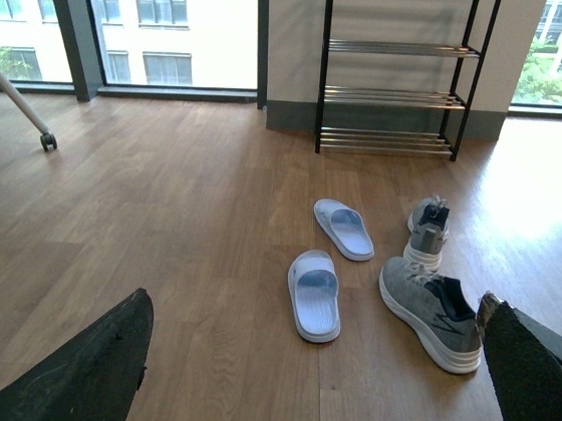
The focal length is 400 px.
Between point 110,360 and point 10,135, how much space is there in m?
1.807

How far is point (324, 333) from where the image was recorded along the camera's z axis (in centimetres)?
70.1

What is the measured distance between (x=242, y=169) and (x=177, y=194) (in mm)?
244

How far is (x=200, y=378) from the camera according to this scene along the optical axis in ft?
2.098

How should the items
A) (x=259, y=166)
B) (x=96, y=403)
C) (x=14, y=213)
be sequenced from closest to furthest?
(x=96, y=403) → (x=14, y=213) → (x=259, y=166)

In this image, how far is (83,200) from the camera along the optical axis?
44.07 inches

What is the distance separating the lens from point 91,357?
72mm

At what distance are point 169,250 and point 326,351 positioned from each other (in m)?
0.440

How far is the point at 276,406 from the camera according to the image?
60.3 centimetres

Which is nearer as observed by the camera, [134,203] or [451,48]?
[134,203]

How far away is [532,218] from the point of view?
3.515 feet

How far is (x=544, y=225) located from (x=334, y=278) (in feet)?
2.084

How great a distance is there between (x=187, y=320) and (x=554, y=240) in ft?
2.920

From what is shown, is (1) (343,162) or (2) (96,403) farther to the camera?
(1) (343,162)

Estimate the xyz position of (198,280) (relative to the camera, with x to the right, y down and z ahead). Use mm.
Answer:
(-174, 147, 838)

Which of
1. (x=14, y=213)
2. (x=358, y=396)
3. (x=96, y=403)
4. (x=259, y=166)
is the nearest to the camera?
(x=96, y=403)

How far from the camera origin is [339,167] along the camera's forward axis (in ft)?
4.355

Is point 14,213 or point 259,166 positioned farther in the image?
point 259,166

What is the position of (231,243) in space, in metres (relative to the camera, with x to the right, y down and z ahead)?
(-0.118, 0.078, 0.954)

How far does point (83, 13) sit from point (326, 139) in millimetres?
1329

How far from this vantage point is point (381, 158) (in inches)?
55.04

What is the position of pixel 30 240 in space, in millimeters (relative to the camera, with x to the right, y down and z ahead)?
(-605, 72, 952)

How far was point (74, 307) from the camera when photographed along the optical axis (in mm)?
763
